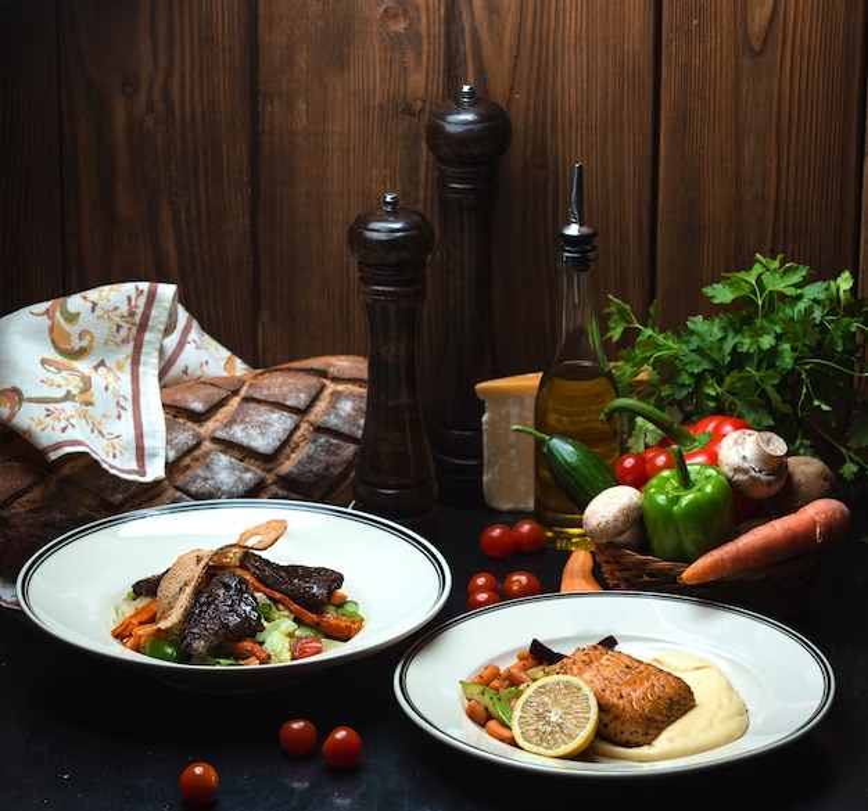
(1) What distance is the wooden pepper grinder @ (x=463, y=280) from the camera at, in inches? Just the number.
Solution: 70.1
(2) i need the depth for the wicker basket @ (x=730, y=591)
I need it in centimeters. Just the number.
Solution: 152.8
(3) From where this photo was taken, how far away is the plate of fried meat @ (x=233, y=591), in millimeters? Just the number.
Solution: 1474
